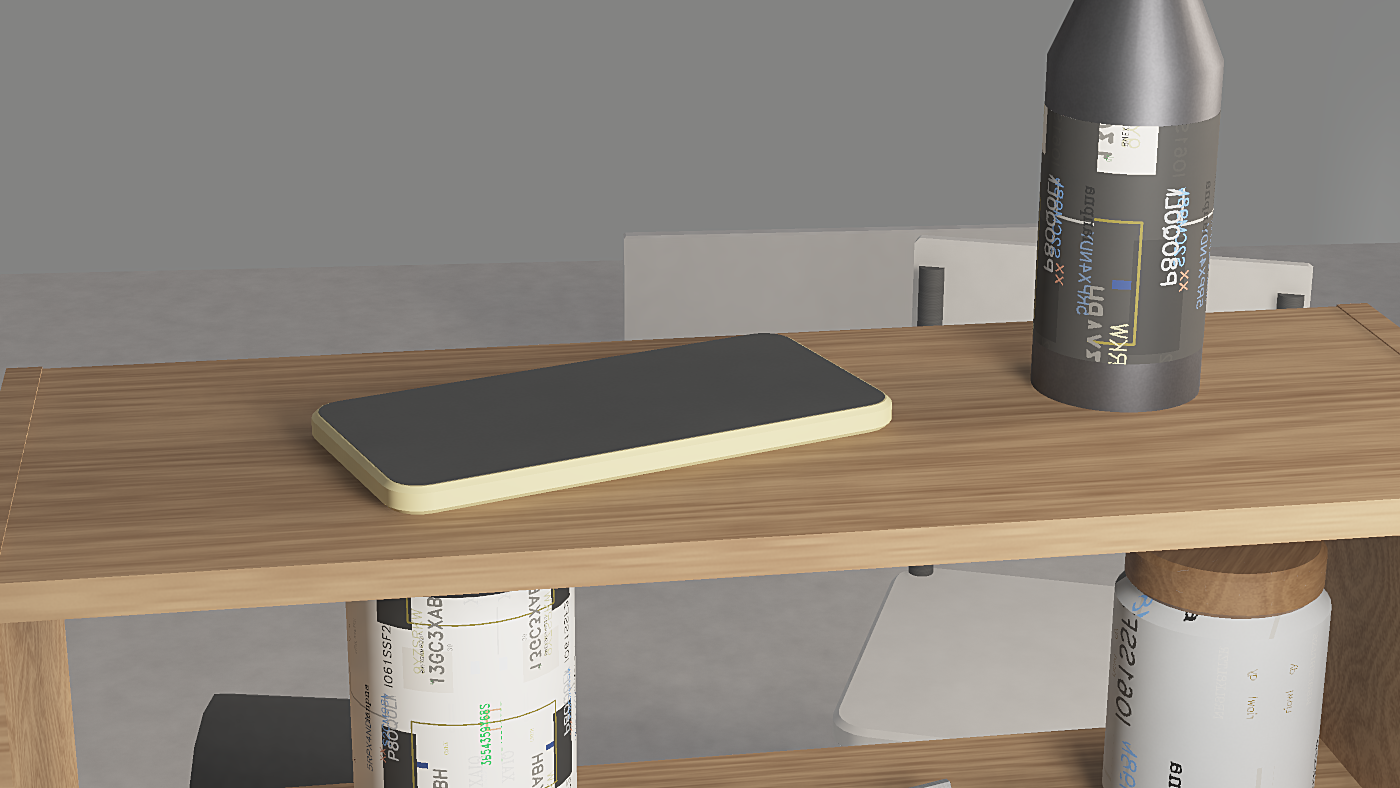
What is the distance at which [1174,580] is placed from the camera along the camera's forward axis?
0.789 meters

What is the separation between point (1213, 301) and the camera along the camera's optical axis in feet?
8.924

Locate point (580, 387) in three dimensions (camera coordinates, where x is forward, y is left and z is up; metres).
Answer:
(0.750, 0.035, 0.002)

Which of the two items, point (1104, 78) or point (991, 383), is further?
point (991, 383)

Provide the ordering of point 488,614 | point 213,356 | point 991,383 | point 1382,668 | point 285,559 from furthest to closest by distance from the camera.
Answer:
point 213,356
point 1382,668
point 991,383
point 488,614
point 285,559

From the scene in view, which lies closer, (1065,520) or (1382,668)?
(1065,520)

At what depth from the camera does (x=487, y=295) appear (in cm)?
537.6

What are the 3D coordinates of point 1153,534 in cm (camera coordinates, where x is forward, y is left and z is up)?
(68.6, -12.1, -3.7)

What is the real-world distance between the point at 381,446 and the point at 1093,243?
0.696 feet

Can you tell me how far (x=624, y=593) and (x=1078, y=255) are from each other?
324.1 cm

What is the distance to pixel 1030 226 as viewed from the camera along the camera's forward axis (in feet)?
14.692

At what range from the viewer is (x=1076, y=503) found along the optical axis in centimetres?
69.0

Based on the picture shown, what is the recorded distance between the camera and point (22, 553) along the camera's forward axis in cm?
65.5

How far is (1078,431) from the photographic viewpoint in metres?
0.742

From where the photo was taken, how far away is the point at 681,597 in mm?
3947

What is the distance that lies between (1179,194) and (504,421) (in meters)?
0.203

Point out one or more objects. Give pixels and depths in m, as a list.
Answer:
- phone (594, 421): 0.724 m

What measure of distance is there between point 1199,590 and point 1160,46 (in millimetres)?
171
